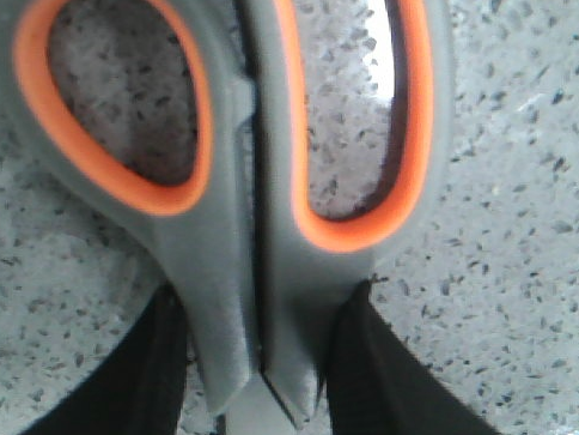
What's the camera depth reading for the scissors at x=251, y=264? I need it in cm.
11.2 centimetres.

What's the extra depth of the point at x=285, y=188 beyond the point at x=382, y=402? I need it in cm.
2.7 centimetres.

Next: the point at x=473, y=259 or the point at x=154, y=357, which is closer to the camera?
The point at x=154, y=357.

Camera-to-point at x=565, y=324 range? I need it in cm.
13.1 centimetres.

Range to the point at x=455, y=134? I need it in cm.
11.5 centimetres.

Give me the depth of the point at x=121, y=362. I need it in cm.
8.6 centimetres.

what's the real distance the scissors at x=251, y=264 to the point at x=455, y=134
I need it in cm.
4.6 centimetres.

